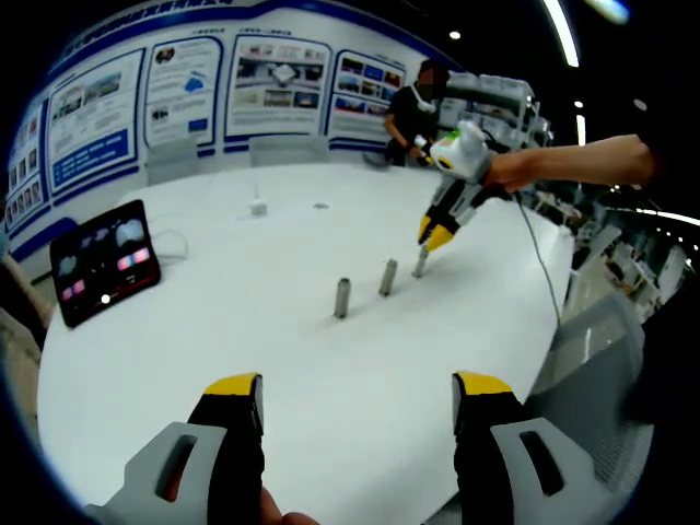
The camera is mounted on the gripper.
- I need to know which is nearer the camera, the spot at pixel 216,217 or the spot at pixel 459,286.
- the spot at pixel 459,286
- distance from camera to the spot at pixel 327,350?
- 0.246 m
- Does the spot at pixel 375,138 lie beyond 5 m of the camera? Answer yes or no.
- no
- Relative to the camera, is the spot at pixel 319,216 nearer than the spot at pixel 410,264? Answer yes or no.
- no
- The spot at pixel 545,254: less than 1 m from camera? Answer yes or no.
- yes
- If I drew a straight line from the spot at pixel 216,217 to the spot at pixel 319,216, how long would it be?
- 0.256 m
